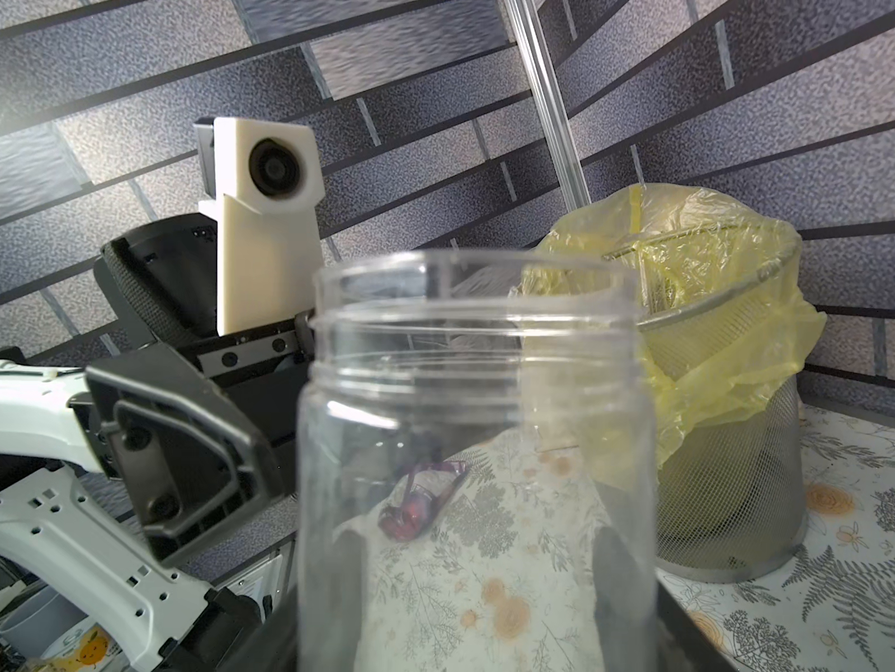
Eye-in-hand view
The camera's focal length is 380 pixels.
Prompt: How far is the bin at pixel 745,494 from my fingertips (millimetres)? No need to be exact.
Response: It measures 336 millimeters.

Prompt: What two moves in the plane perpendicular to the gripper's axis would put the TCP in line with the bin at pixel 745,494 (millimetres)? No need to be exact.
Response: It's 233 millimeters to the right and 168 millimeters down.

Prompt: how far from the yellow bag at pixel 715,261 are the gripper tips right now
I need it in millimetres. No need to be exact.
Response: Close to 413 millimeters.

